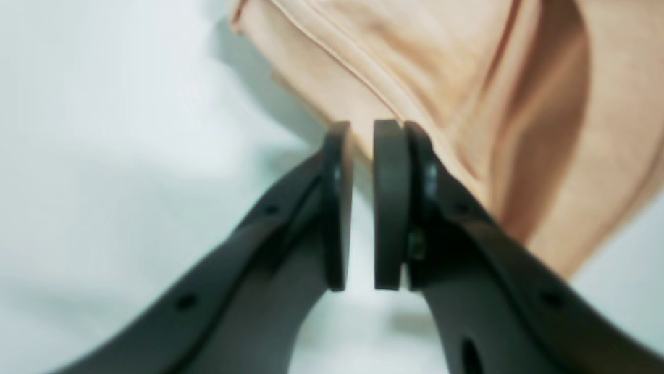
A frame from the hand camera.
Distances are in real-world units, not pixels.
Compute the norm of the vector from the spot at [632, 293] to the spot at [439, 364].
9.1 cm
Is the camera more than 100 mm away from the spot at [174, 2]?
yes
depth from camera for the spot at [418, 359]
17.6 cm
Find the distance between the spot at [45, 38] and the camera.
22.2 cm
